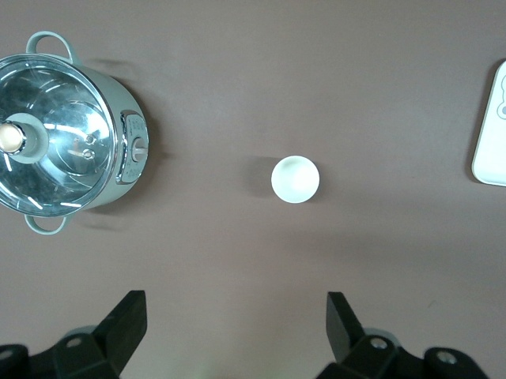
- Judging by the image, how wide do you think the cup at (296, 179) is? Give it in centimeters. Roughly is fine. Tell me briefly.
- For the cup at (296, 179), the width is 8 cm.
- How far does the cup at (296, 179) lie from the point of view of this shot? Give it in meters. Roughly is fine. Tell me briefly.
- The cup at (296, 179) appears at a camera distance of 0.50 m.
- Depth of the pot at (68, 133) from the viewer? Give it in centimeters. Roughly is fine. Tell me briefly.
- The pot at (68, 133) is at a depth of 51 cm.
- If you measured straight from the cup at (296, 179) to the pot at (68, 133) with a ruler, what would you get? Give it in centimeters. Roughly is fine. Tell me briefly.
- Measured point to point, the cup at (296, 179) and the pot at (68, 133) are 39 cm apart.
